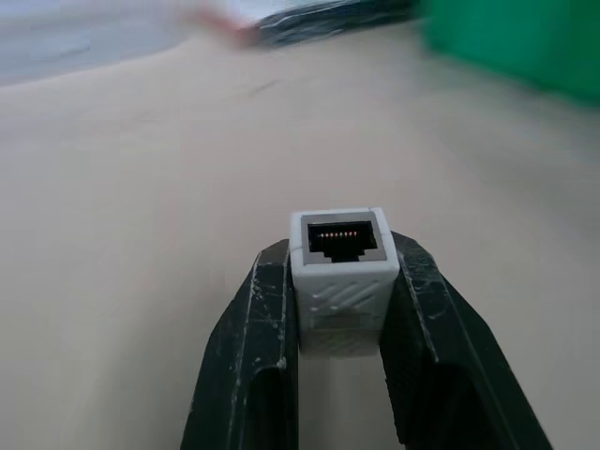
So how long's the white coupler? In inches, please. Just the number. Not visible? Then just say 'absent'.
1.3
